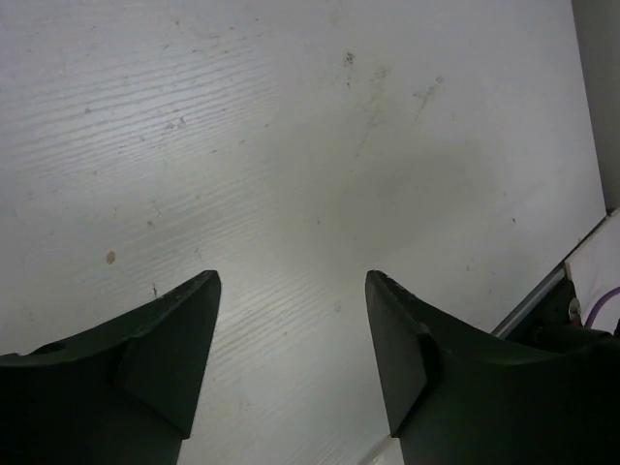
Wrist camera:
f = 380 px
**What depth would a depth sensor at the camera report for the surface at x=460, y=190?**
0.333 m

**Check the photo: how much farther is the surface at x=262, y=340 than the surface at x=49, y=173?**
0.060 m

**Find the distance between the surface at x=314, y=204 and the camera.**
0.248 m

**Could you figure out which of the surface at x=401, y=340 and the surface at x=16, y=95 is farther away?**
the surface at x=16, y=95

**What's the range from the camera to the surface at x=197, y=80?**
0.204 m

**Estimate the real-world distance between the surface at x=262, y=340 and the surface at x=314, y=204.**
0.092 m

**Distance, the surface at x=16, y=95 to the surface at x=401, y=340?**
0.185 m

